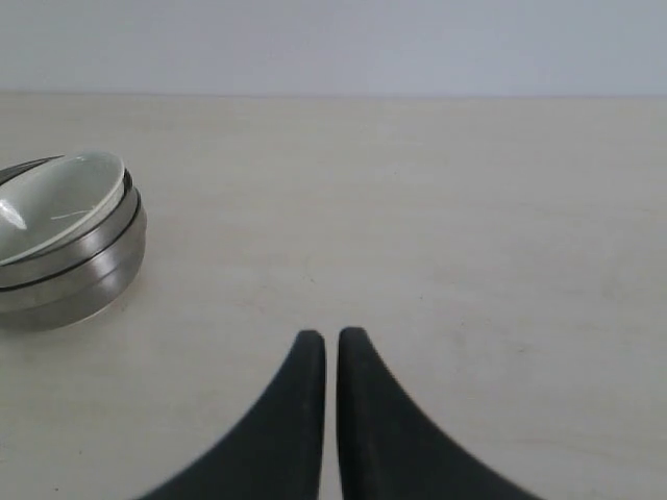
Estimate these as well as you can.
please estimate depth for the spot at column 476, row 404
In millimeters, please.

The spot at column 476, row 404 appears at a camera distance of 297mm.

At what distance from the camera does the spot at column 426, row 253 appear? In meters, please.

The spot at column 426, row 253 sits 0.41m from the camera.

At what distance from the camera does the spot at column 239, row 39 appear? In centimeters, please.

In this image, the depth of the spot at column 239, row 39 is roughly 67cm.

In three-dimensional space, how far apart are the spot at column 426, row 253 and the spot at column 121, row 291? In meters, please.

A straight line from the spot at column 426, row 253 to the spot at column 121, row 291 would be 0.23m long.

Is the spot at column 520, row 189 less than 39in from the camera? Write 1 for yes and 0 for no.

1

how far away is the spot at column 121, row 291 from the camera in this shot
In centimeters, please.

The depth of the spot at column 121, row 291 is 37cm.

